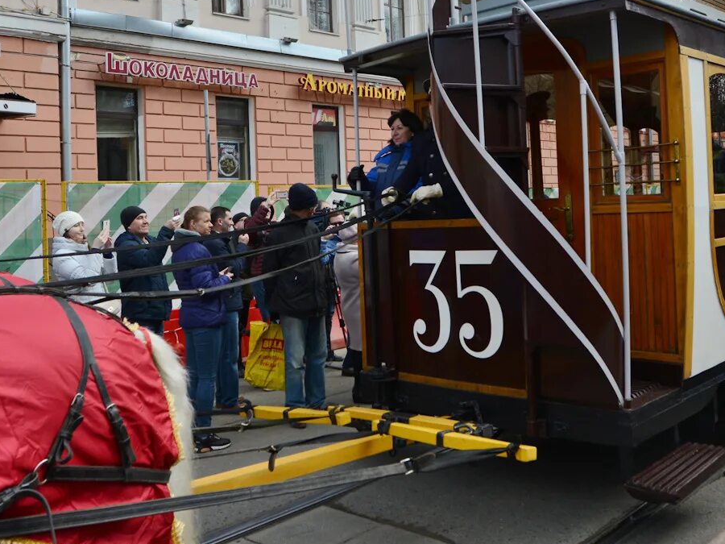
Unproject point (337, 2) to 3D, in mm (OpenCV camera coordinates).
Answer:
(-533, -5849, 17047)

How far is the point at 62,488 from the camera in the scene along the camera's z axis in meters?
2.44

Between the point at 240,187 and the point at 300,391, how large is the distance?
5.85 m

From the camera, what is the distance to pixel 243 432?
6.08 metres

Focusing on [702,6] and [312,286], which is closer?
[702,6]

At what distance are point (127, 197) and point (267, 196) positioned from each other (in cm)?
196

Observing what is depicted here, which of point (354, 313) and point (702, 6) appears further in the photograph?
point (354, 313)

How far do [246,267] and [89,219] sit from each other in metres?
3.83

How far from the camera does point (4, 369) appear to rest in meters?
2.33

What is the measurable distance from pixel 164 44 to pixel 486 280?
1133 cm

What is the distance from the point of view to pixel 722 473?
4927 millimetres

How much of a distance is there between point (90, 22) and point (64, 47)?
2.15ft

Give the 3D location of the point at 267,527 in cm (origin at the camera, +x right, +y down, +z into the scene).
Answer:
(-48, 129, 428)

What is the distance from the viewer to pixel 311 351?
6526 mm

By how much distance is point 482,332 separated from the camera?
4306mm

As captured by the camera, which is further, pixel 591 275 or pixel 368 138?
pixel 368 138

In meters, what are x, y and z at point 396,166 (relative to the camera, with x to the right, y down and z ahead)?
(0.20, -0.63, 4.71)

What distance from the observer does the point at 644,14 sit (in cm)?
399

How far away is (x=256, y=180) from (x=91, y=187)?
5.40 m

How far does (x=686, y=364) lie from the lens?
4312 millimetres

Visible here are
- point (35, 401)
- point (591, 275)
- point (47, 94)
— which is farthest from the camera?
point (47, 94)

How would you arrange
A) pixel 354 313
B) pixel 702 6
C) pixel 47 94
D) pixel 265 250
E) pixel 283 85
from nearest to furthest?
pixel 265 250 < pixel 702 6 < pixel 354 313 < pixel 47 94 < pixel 283 85

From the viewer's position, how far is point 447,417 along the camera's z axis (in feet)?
14.5
